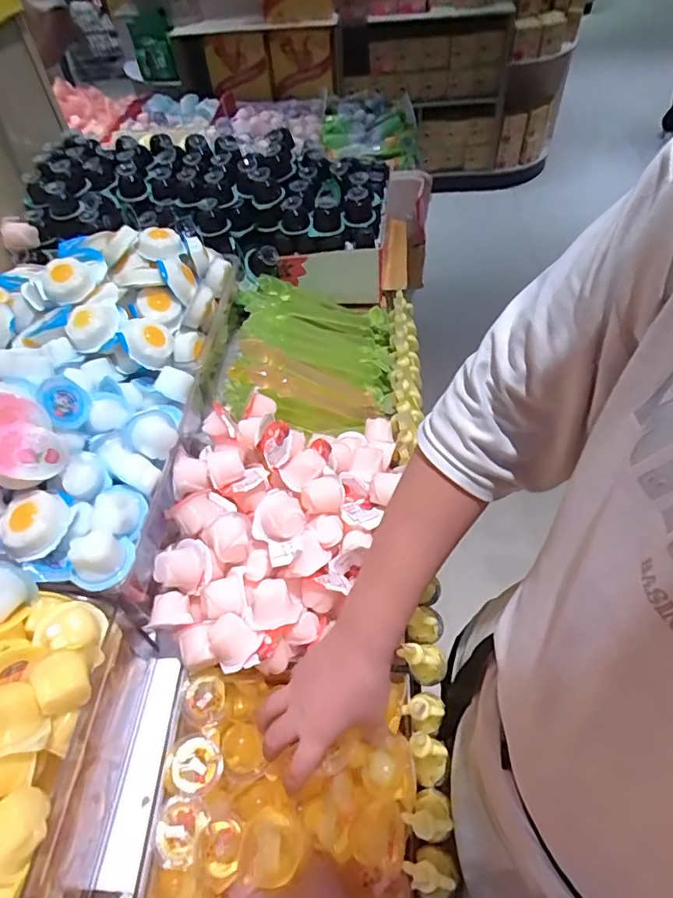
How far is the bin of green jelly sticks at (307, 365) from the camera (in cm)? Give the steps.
Opposite edges: (222, 387), (391, 387)
Actual span ≈ 27.6 cm
Apparent span = 391 - 222 = 169 px
Focal length ≈ 520 px
Depth = focal length * actual span / apparent span = 520 * 27.6 / 169 = 84.9 cm
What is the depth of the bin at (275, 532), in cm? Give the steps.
Opposite edges: (256, 391), (198, 670)
Actual span ≈ 34.3 cm
Apparent span = sqrt((256 - 198)^2 + (670 - 391)^2) = 285 px
Depth = focal length * actual span / apparent span = 520 * 34.3 / 285 = 62.6 cm
